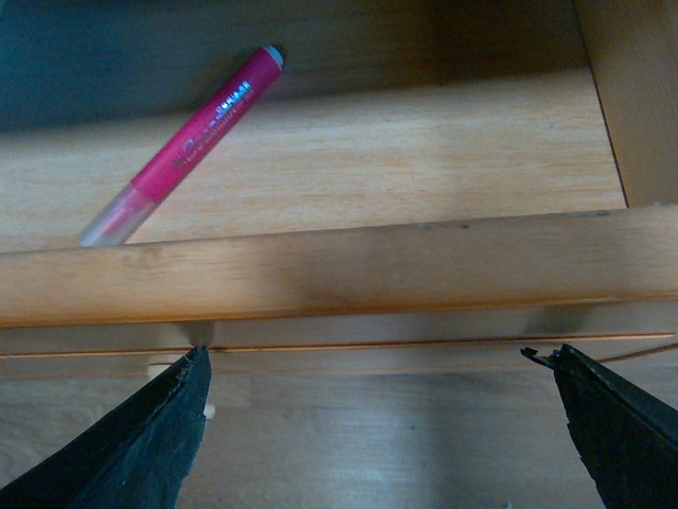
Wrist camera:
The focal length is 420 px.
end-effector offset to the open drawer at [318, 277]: left 1.1 cm, up 3.1 cm, back 1.5 cm
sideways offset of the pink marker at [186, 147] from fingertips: left 7.9 cm
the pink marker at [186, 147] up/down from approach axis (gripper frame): up 1.7 cm
